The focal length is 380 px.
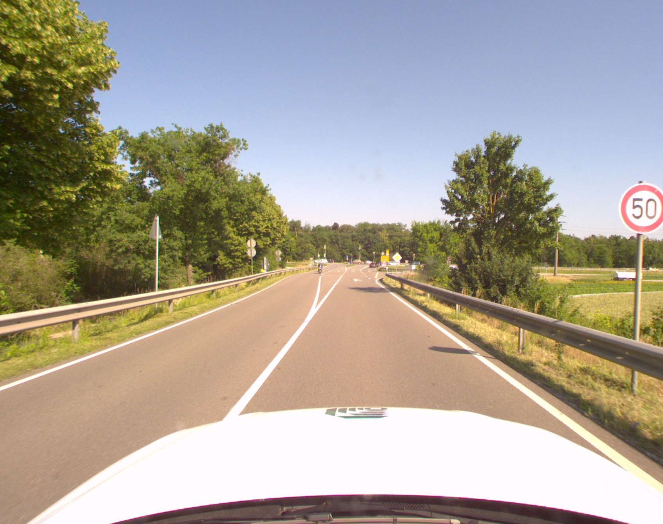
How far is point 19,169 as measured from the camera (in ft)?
27.7

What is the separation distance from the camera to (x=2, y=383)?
5.22 meters

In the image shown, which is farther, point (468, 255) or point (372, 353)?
point (468, 255)

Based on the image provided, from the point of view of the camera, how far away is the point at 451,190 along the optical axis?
16.8 metres

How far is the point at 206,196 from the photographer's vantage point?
21.3 metres

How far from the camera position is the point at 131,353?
6.91m

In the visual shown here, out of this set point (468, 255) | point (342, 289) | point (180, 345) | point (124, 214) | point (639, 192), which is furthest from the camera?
point (342, 289)

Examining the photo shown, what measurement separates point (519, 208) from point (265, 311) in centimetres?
1147

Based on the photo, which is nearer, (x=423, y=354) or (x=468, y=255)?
(x=423, y=354)

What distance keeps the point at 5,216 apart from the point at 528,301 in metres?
14.4

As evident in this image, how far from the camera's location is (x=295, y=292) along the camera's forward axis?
2075 centimetres

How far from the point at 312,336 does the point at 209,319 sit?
412 cm

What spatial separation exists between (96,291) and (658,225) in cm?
2925

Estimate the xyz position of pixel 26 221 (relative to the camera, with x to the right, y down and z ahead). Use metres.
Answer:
(-7.05, -0.93, 9.26)

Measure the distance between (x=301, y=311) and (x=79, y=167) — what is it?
706 cm

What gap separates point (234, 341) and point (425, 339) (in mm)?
3870

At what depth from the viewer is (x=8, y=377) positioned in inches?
218

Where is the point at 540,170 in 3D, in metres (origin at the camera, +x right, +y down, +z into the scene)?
(8.92, -3.83, 15.68)

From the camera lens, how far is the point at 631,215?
14.4 feet

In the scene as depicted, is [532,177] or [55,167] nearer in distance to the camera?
[55,167]

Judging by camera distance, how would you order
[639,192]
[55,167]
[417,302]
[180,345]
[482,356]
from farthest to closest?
[417,302] → [55,167] → [180,345] → [482,356] → [639,192]

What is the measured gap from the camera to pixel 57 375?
18.4ft

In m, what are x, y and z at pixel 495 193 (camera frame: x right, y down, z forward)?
(7.38, -2.99, 16.59)
